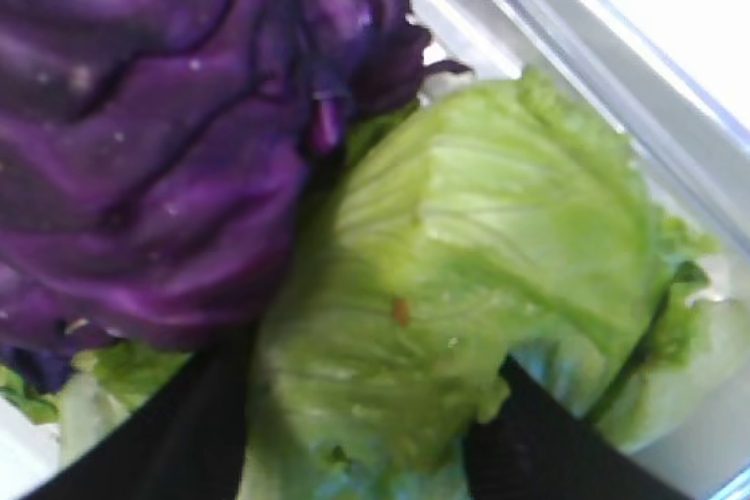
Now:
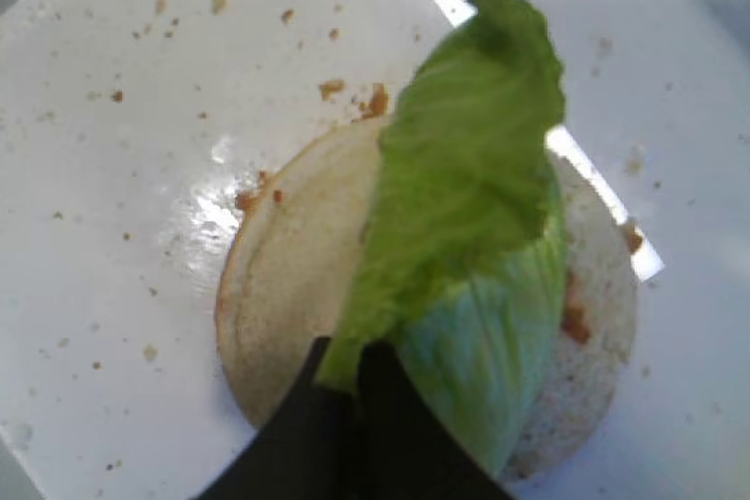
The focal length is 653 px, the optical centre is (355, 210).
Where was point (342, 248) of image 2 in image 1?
out of view
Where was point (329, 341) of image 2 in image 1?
on the gripper
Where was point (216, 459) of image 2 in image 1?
out of view
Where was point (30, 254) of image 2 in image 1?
out of view
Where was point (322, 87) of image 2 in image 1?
out of view
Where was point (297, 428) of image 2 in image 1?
on the gripper
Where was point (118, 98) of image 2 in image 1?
out of view
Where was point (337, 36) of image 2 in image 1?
out of view
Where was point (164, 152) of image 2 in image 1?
out of view
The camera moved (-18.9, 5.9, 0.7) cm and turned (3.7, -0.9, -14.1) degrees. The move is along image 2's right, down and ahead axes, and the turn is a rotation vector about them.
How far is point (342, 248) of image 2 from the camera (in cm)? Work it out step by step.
Same point in image 1: out of view, so can't triangulate
Depth ~ 14.6 cm
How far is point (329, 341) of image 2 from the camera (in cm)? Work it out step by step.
Same point in image 1: it moves with the camera, so can't triangulate
Depth ~ 11.8 cm
